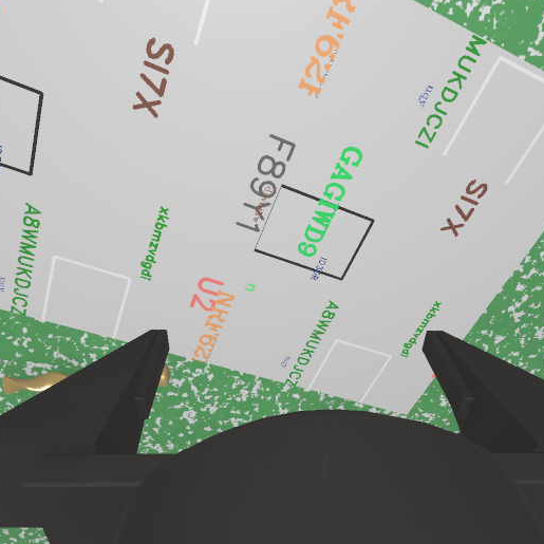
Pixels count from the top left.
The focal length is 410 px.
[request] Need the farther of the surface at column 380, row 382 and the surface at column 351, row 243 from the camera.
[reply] the surface at column 380, row 382
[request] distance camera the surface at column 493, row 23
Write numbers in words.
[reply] eighteen centimetres
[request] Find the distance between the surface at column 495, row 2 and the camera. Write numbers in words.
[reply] seventeen centimetres
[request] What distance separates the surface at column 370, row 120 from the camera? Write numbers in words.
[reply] nineteen centimetres
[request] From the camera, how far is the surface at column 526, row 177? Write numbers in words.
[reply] twenty-one centimetres
